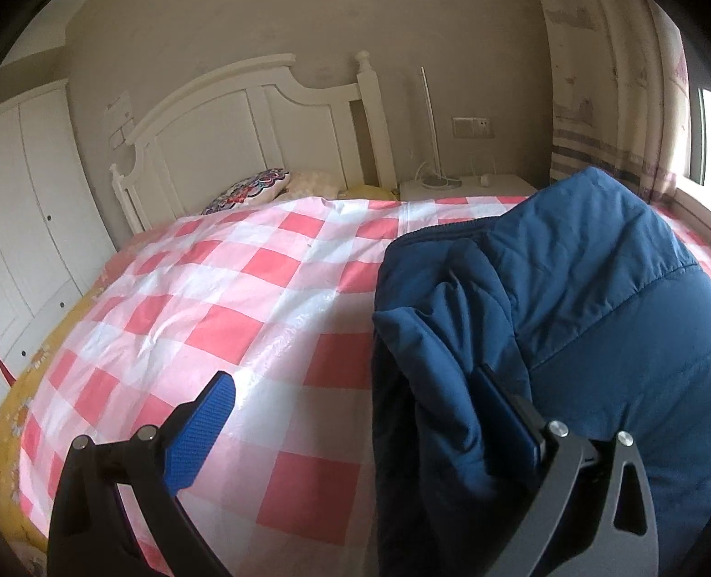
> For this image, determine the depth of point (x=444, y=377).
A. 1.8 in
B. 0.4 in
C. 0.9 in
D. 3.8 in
D
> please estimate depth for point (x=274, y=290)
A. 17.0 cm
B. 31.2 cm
B
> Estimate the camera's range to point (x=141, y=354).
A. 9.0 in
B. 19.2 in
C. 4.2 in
A
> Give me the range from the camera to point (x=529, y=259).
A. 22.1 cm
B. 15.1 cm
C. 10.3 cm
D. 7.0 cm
B
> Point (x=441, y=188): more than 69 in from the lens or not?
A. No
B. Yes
A
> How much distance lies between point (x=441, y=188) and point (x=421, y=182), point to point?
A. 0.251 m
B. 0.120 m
B
